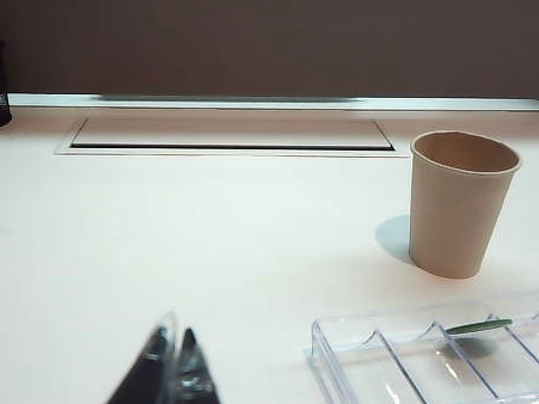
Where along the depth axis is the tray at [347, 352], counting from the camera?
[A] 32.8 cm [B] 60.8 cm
A
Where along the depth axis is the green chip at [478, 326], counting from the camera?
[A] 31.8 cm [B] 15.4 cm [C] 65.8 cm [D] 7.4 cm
A
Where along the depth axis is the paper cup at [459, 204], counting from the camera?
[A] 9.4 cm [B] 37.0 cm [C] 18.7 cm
B
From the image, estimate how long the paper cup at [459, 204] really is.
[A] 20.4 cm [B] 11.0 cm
B
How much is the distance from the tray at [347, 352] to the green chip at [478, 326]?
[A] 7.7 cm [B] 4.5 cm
A
